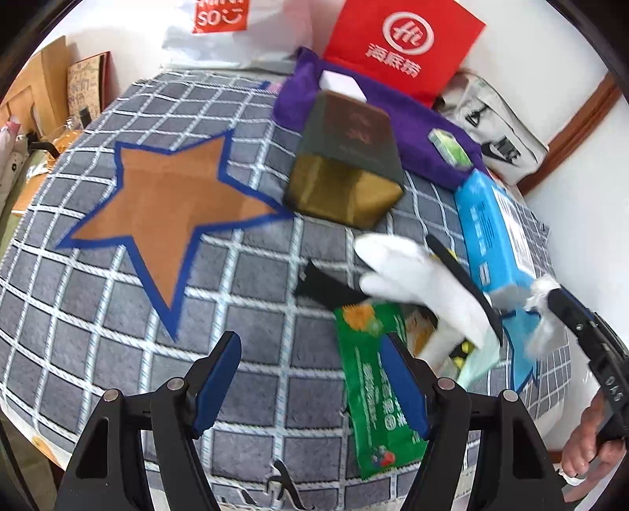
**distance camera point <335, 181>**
6.1in

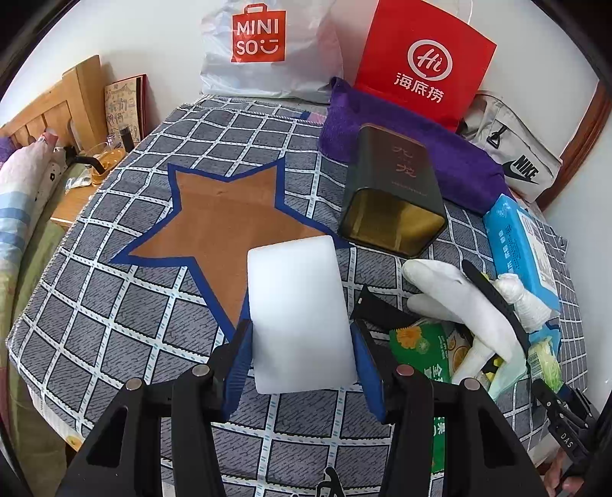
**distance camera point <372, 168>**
6.4in

